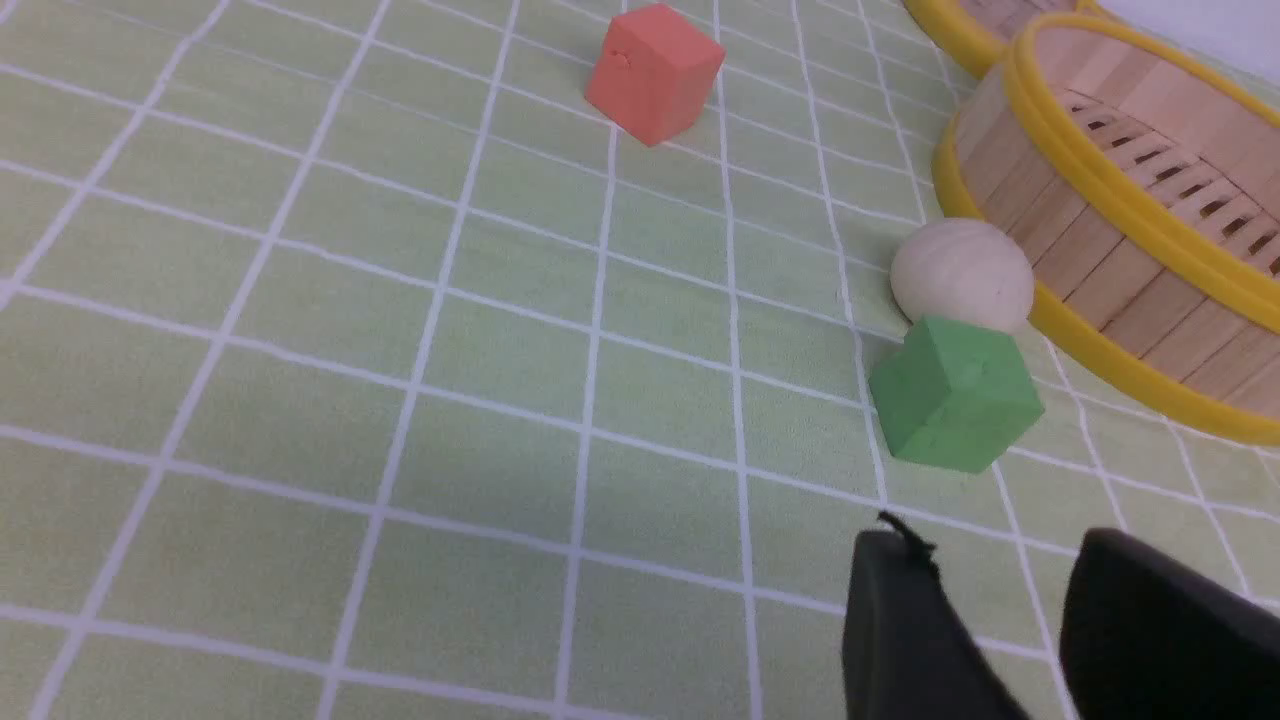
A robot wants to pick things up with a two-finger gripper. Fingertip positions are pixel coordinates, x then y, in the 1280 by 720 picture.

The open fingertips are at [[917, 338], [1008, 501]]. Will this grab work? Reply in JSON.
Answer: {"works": true}

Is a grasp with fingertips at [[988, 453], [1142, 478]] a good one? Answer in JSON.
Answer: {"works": false, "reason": "finger_hits_object"}

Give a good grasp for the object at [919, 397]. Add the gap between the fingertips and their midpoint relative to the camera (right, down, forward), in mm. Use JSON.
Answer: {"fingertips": [[894, 332], [971, 496]], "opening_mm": 68, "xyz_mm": [94, 12, 298]}

